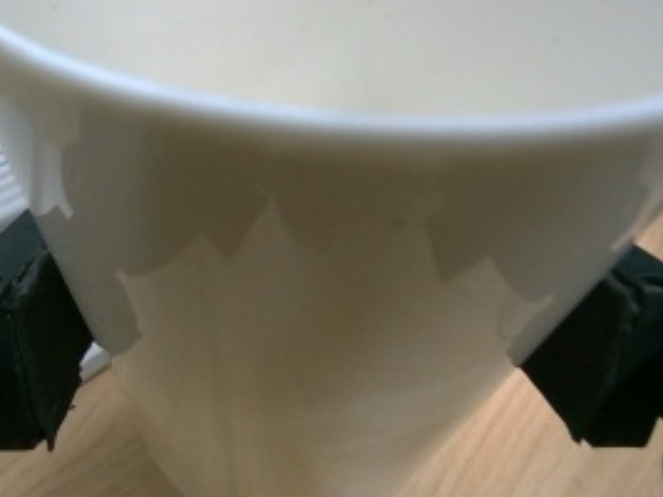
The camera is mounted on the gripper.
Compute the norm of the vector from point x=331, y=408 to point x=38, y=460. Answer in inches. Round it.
roughly 6 in
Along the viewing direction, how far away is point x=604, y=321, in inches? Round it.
roughly 3 in
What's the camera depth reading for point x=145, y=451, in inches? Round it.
roughly 7 in
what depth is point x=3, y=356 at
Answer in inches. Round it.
roughly 3 in
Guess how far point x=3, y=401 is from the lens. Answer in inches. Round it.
roughly 3 in
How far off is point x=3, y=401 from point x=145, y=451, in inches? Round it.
roughly 5 in
